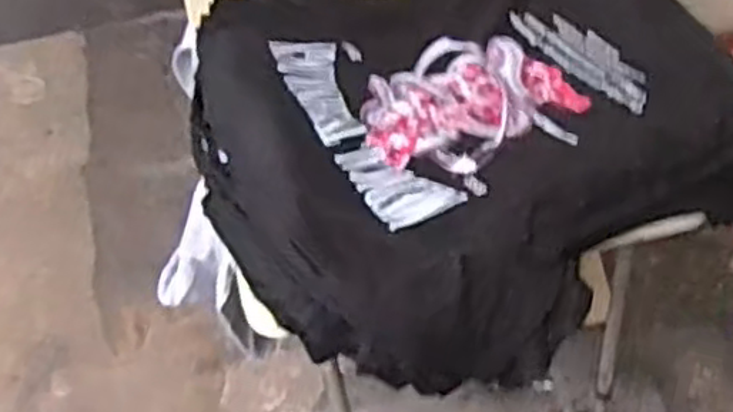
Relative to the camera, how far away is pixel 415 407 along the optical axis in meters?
1.852

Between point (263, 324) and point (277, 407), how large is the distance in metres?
0.866

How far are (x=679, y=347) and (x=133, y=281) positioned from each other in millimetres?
1298

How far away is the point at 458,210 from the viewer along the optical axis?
1001mm

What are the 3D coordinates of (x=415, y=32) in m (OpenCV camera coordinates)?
(0.070, -0.246, 1.272)

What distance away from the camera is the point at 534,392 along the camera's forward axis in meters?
1.862

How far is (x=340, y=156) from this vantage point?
102.0 centimetres

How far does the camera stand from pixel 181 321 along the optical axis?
84.24 inches

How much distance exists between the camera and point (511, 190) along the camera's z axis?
101.7 centimetres

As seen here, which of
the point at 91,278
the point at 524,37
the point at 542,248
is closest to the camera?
the point at 542,248

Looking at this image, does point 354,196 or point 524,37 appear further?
point 524,37

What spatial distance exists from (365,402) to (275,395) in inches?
8.46

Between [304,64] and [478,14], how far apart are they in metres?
0.312

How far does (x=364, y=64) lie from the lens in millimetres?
1187

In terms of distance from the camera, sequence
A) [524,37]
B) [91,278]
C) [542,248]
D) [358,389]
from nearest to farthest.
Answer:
[542,248] < [524,37] < [358,389] < [91,278]

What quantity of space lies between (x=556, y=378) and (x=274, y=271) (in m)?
0.992

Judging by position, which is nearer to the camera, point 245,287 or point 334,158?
point 334,158

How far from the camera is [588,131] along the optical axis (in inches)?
43.75

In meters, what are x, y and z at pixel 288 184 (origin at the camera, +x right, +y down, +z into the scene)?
(-0.082, -0.023, 0.964)

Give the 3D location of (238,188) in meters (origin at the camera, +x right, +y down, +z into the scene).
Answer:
(-0.147, -0.020, 1.055)

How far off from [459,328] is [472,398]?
0.956 m

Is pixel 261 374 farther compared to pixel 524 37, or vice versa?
pixel 261 374

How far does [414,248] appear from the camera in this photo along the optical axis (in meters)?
0.988
